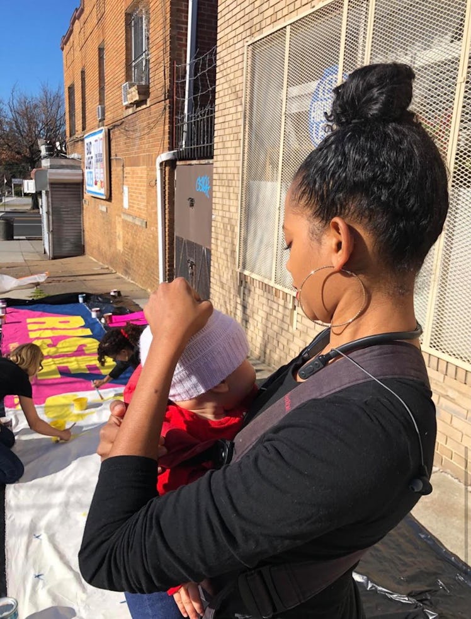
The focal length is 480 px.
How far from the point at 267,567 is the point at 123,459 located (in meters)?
0.35

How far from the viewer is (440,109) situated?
10.5 ft

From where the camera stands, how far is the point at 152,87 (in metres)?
9.41

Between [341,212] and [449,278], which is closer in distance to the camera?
[341,212]

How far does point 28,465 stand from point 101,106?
40.4 feet

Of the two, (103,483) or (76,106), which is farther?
(76,106)

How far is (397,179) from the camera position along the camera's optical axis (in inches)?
34.2

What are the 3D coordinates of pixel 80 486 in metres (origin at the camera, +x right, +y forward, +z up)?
(-1.22, 3.75, -1.39)

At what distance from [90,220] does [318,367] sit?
16340 mm

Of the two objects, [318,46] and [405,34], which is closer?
[405,34]

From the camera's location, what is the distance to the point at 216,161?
22.2ft

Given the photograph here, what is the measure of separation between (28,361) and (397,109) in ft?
13.6

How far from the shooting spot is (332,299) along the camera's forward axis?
1003 mm

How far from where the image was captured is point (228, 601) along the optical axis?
42.0 inches

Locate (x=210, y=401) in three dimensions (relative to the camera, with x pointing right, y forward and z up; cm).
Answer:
(-8, 152, -29)

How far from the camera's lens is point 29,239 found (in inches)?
890

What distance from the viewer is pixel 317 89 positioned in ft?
14.8

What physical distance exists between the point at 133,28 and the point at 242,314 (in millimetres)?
8116

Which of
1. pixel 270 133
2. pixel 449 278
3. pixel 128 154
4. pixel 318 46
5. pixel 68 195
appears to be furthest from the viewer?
pixel 68 195

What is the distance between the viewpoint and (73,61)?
18.2 m

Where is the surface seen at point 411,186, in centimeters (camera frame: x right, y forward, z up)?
(32, 87, 22)

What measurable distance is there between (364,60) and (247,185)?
2.27 meters

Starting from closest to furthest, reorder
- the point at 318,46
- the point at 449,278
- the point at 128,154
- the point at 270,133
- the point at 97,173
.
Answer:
1. the point at 449,278
2. the point at 318,46
3. the point at 270,133
4. the point at 128,154
5. the point at 97,173
